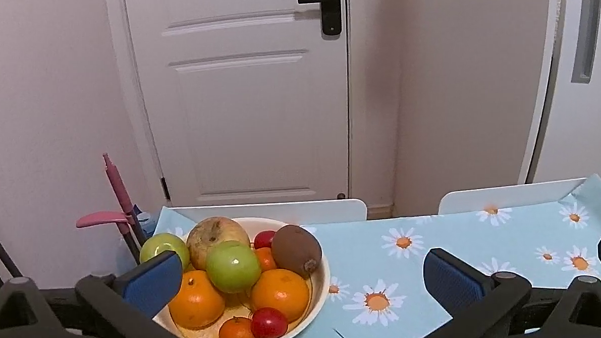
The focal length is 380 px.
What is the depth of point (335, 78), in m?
1.278
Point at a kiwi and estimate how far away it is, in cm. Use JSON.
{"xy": [294, 249], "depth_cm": 38.8}
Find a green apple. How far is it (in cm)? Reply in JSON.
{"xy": [232, 265], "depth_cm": 33.8}
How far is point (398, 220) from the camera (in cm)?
49.4
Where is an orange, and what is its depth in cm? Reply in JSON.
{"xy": [283, 290], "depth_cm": 34.7}
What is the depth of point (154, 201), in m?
1.502
